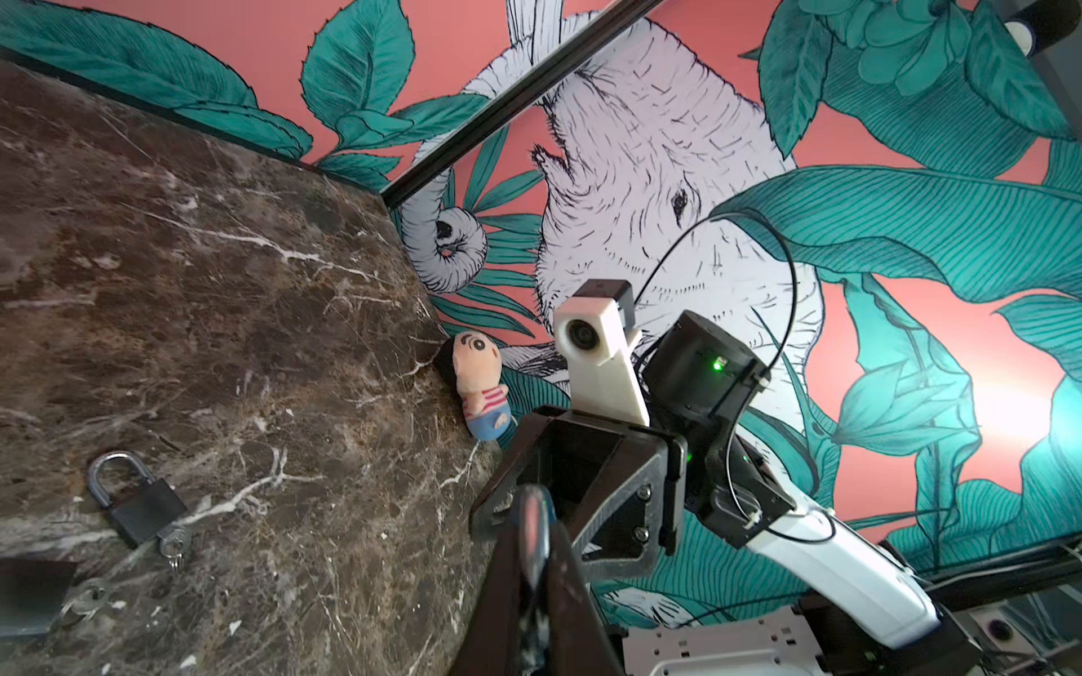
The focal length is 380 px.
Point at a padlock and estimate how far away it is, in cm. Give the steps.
Position in the image: (141, 515)
Edges: (104, 455), (160, 530)
Apparent size = √((160 - 104)² + (530 - 455)²) = 94 px
Actual size ≈ 6.0 cm
Depth = focal length · actual size / apparent size = 380 · 6.0 / 94 = 24.3 cm
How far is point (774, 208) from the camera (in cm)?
62.0
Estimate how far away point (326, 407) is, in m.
0.418
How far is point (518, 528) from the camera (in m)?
0.084
